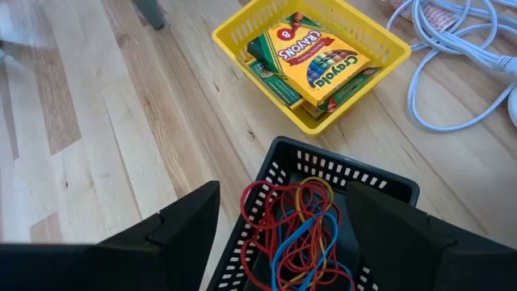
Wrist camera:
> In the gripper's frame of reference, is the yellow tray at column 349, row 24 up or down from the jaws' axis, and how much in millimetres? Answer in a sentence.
In the gripper's frame, the yellow tray's up/down displacement from the approach line is 78 mm up.
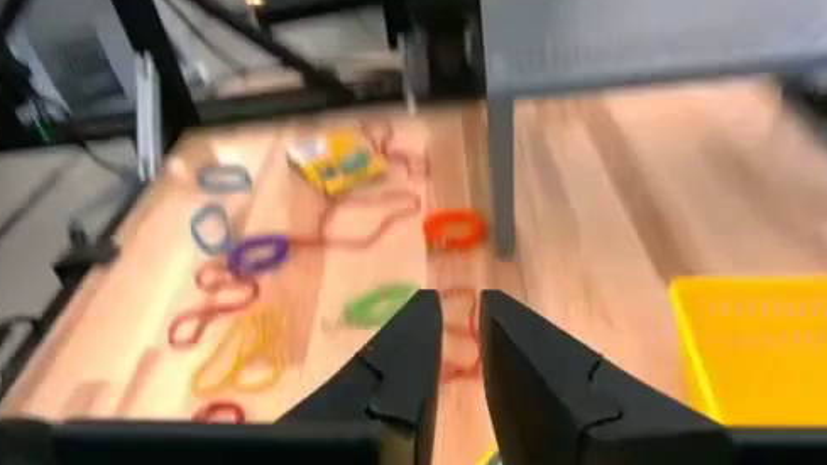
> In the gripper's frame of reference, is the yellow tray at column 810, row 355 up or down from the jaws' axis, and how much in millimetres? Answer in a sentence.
In the gripper's frame, the yellow tray at column 810, row 355's up/down displacement from the approach line is 133 mm down.
